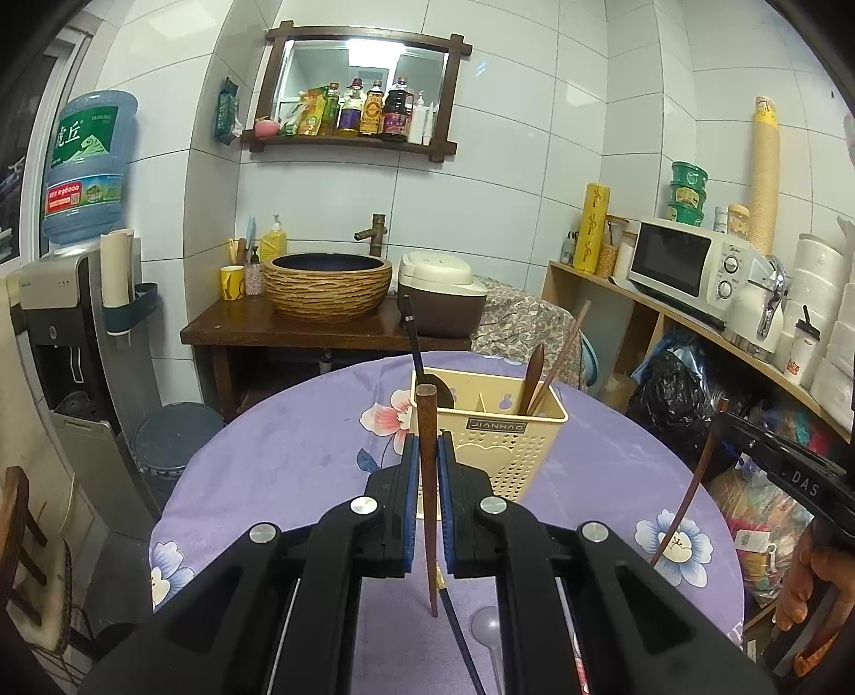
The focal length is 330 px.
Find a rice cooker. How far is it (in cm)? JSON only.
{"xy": [441, 285], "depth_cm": 75.7}
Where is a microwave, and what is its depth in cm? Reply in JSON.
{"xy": [696, 269], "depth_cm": 68.9}
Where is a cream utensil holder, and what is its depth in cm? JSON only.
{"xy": [506, 445], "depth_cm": 28.2}
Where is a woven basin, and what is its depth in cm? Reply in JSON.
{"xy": [325, 288], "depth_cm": 75.7}
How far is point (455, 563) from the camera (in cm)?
6.3
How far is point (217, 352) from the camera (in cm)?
74.6
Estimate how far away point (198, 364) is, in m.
0.790
